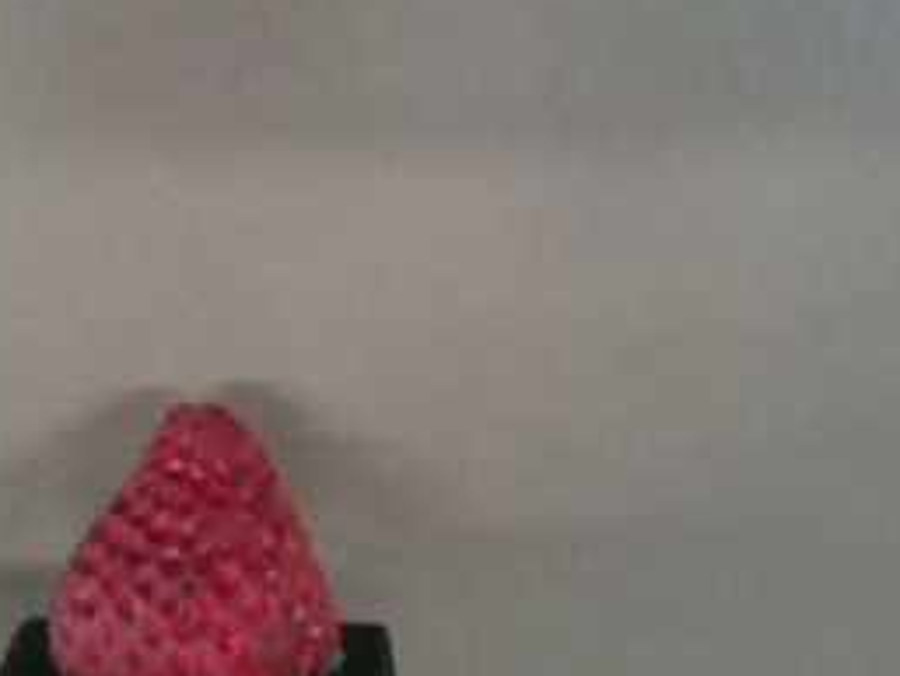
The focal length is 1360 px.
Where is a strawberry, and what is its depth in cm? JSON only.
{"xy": [194, 625], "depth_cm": 14.0}
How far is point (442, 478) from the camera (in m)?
0.16
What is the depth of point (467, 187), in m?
0.15
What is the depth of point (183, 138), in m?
0.15
